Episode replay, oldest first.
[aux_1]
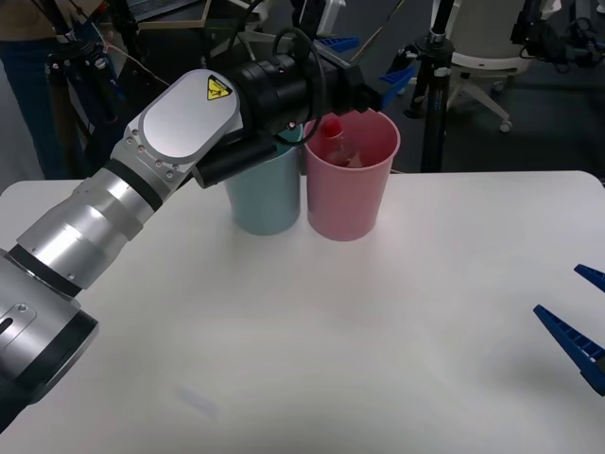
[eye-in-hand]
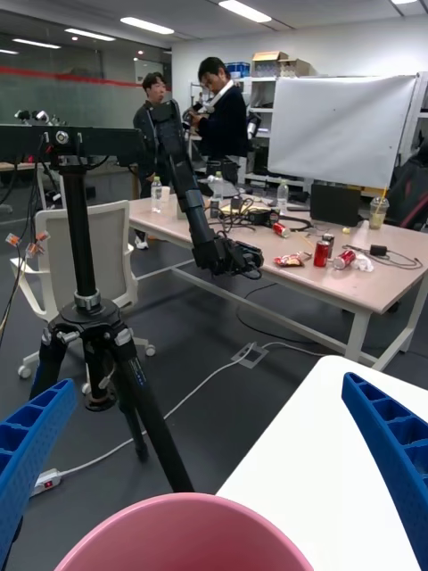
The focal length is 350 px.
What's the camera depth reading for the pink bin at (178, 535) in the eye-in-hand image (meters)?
~0.24 metres
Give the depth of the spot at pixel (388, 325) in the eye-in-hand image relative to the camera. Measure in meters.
~2.50 metres
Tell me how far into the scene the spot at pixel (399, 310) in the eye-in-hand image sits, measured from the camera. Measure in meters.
~2.68 metres
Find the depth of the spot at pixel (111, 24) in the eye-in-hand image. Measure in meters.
~6.36 metres
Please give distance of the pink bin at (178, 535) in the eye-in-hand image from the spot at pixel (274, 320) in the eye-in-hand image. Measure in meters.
~2.00 metres
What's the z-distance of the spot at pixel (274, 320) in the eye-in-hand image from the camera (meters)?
~2.20 metres
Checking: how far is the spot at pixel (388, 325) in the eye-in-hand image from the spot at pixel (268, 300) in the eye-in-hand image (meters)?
~0.87 metres
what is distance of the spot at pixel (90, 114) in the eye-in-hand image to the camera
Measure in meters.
~6.87 metres
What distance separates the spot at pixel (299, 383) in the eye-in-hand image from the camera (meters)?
~1.87 metres
